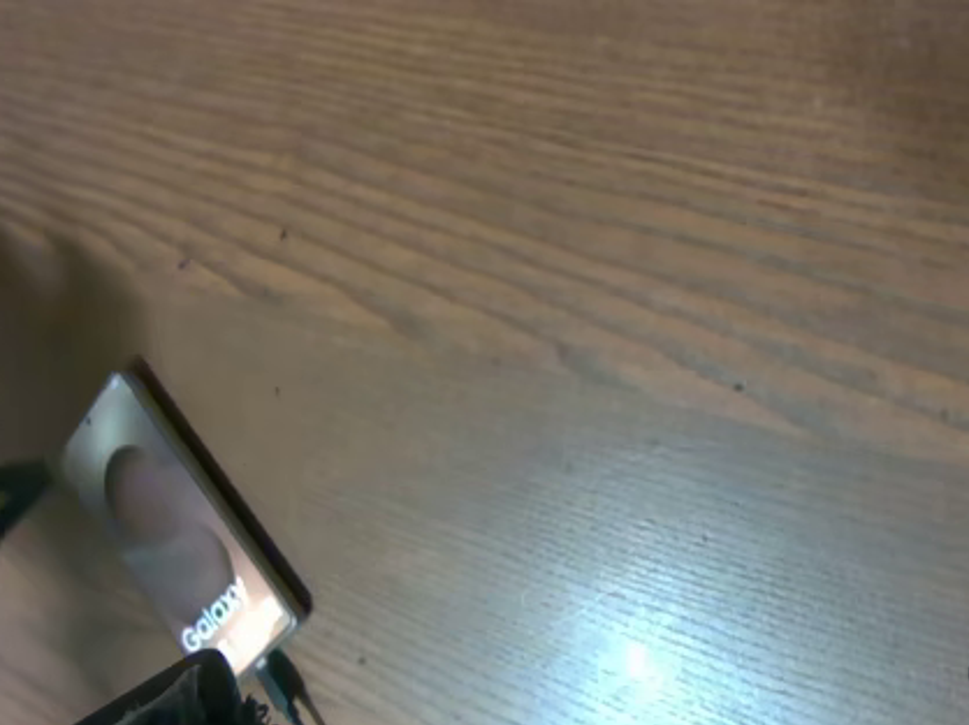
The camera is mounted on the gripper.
Input: Do you need to move left to be aligned with the phone seen at (223, 589)? Answer in JSON.
Output: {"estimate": true}
Input: how far do I still have to push forward to be even with the phone seen at (223, 589)
[mm] Answer in JSON.
Output: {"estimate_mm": 234}
